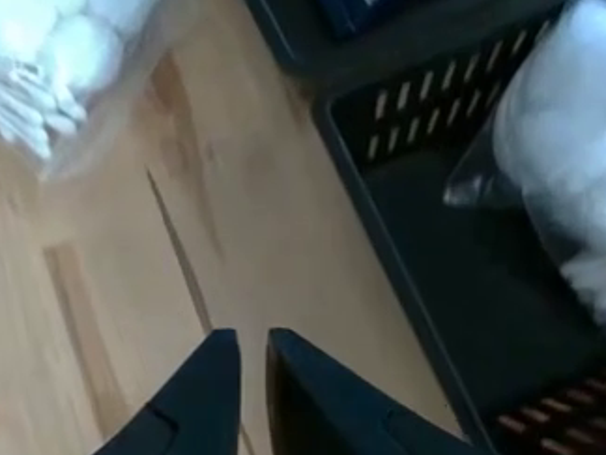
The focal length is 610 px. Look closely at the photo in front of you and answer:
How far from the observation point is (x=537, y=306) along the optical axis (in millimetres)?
206

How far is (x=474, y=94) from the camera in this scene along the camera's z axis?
200mm

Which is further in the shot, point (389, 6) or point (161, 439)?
point (389, 6)

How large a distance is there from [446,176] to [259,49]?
79 mm

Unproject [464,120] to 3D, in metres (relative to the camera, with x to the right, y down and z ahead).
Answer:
(0.052, -0.034, 0.213)

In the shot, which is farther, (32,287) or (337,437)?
(32,287)

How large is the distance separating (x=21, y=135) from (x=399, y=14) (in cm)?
13.8

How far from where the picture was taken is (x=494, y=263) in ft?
0.685

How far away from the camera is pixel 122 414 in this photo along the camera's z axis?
0.627 ft

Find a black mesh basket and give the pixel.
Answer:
[395,113]

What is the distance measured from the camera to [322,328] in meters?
0.202

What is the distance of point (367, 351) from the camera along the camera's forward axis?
20.1 cm

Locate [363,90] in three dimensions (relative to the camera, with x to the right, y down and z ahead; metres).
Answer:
(0.015, -0.036, 0.167)

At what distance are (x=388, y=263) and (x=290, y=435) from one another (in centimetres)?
7.4

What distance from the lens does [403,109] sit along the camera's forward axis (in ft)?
0.614

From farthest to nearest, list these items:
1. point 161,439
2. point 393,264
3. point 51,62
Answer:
point 51,62
point 393,264
point 161,439

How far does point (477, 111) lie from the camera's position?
21.2 cm

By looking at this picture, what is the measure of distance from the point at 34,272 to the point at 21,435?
0.180ft
